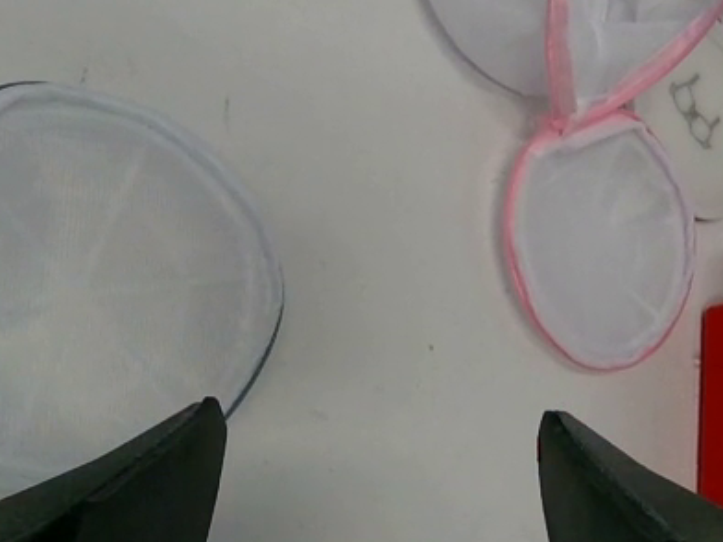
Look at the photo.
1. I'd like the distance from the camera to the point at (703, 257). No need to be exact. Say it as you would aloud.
Fifty-two centimetres
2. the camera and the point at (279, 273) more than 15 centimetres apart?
Yes
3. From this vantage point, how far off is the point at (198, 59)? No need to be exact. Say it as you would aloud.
Thirty-six centimetres
